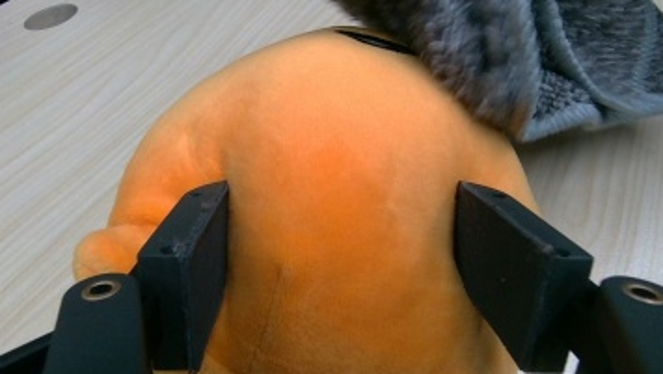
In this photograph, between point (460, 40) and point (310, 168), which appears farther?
point (460, 40)

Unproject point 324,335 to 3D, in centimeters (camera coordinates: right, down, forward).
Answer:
(-0.1, 3.1, 8.5)

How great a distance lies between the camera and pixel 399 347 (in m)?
0.087

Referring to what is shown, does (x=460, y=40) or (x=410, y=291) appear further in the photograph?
(x=460, y=40)

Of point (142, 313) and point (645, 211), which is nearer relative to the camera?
point (142, 313)

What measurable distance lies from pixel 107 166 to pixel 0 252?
0.066m

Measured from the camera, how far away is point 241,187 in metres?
0.090

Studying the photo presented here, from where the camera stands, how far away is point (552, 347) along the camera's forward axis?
72 mm

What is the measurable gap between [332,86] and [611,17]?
11.9cm

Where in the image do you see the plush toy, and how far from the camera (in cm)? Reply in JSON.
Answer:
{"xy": [332, 192], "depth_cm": 8.6}

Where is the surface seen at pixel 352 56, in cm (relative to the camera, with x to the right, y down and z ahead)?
(0.5, -3.1, 9.6)

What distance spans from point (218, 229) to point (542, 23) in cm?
11.4

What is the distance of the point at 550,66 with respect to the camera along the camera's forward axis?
135 mm

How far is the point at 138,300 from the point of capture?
0.059m

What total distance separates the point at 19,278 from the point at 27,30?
0.278 m

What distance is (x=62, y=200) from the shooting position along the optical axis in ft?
0.685

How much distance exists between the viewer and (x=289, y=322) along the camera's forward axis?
8.5cm

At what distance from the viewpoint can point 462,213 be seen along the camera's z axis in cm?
9.3
